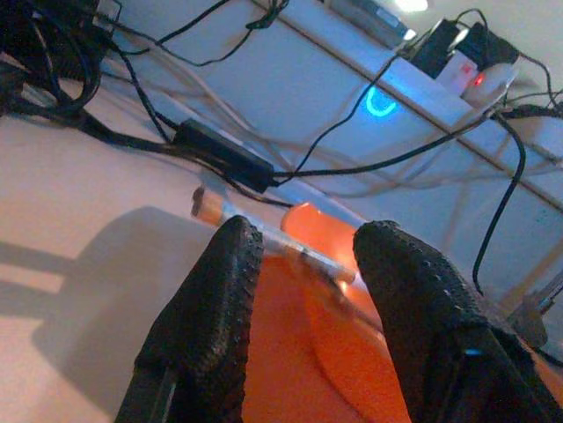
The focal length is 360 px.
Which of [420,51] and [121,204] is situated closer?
[121,204]

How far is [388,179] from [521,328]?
26.1cm

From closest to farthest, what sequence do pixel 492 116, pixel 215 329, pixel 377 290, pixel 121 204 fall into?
pixel 215 329
pixel 377 290
pixel 121 204
pixel 492 116

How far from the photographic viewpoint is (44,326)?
13.8 cm

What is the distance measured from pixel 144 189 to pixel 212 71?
245 millimetres

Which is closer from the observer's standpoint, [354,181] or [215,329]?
[215,329]

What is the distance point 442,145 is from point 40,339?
465 mm

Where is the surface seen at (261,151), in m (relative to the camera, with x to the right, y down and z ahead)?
(-0.033, -0.087, 0.486)

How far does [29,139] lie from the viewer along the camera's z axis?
0.24 meters

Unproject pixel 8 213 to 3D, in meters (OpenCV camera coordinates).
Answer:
(-0.140, -0.001, 0.177)

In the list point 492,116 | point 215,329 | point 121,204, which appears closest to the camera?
point 215,329

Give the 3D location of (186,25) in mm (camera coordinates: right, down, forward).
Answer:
(-125, -238, 442)

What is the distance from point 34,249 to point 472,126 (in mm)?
447

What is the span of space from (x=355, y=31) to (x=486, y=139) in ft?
0.71

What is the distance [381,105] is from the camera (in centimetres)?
45.4

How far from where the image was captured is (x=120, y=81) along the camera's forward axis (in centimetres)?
44.0

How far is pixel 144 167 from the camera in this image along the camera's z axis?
0.32 metres

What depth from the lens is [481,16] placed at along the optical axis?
1.565 ft

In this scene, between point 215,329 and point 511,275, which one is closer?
point 215,329

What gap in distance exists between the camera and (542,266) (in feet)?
1.67

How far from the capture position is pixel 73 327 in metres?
0.14

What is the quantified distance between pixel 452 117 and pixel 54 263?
1.469 ft

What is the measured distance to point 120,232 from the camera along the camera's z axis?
217 mm
